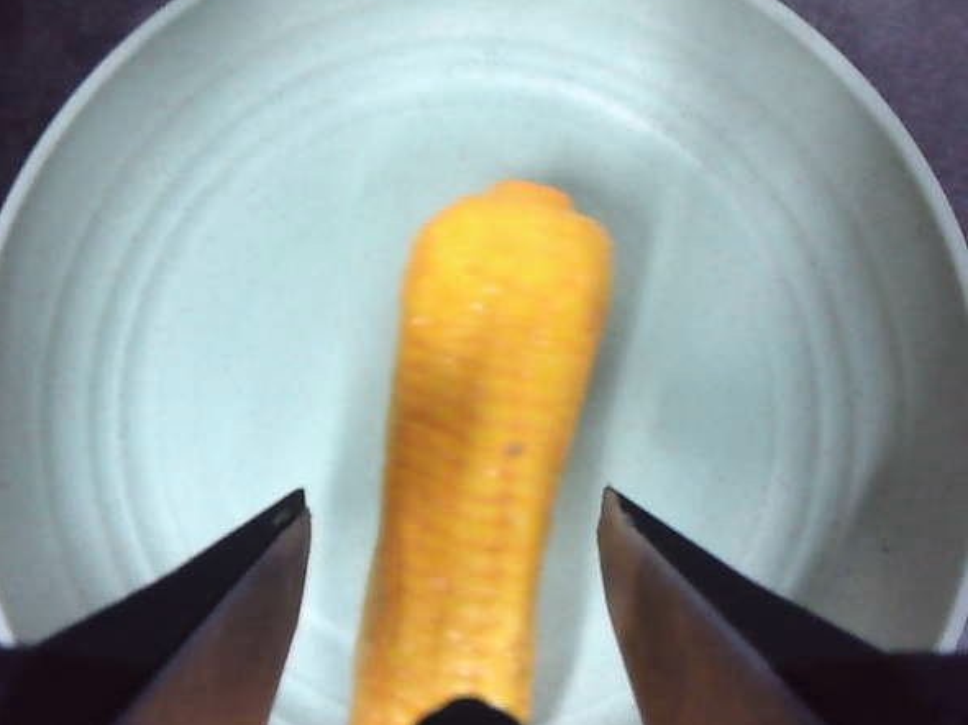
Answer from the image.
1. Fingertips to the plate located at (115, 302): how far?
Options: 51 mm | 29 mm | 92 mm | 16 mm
92 mm
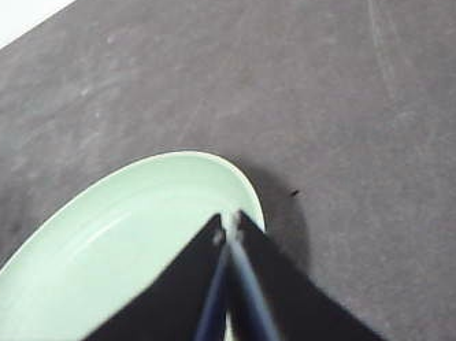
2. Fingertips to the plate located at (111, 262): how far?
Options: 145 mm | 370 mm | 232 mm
232 mm
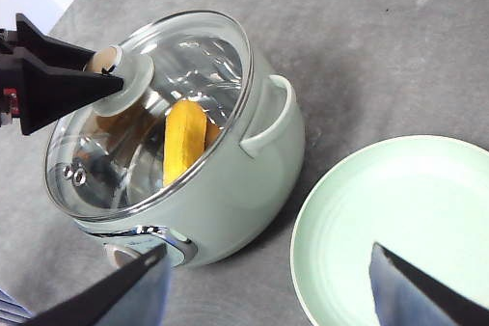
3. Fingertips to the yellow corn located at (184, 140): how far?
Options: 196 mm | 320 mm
320 mm
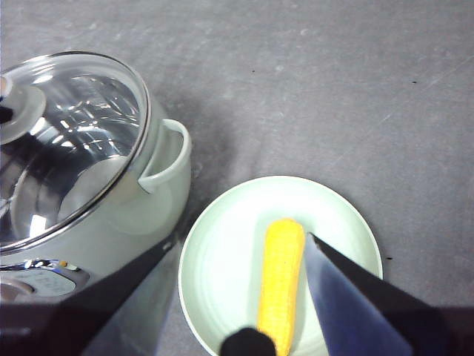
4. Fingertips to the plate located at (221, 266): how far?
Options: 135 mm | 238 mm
238 mm
